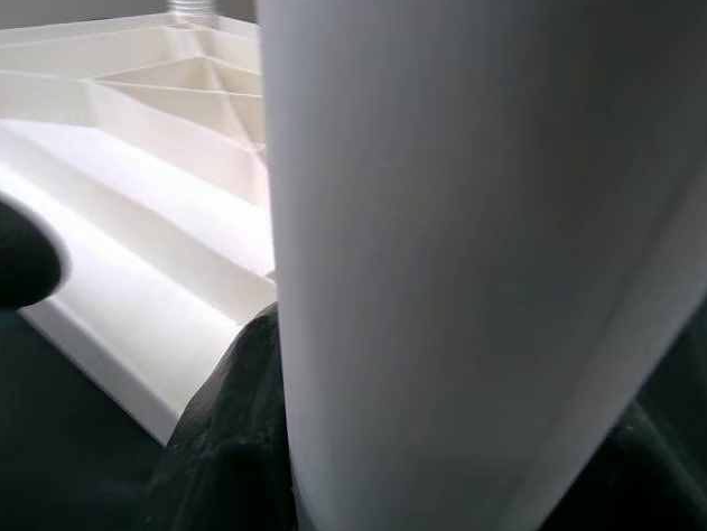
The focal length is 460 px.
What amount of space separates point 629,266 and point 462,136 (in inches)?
0.98

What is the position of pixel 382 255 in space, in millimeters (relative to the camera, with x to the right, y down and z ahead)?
(3, -1, 53)

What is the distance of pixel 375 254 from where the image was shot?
53 millimetres

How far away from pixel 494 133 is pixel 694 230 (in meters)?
0.029

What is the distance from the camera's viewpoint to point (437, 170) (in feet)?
0.153

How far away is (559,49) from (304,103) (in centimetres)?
2.7

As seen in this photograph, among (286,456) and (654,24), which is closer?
(654,24)

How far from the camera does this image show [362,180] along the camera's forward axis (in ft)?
0.166

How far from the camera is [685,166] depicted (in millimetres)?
46

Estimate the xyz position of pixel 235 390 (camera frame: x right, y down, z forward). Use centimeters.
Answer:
(-1.6, 1.7, 6.3)

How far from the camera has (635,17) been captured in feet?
0.124

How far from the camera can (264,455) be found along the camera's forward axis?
5.6cm

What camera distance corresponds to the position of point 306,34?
0.158 ft

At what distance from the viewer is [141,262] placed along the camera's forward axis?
0.187 m

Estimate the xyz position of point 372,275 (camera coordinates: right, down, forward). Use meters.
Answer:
(0.002, 0.001, 0.054)

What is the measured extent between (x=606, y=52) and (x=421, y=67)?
0.016 meters

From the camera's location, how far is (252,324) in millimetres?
78
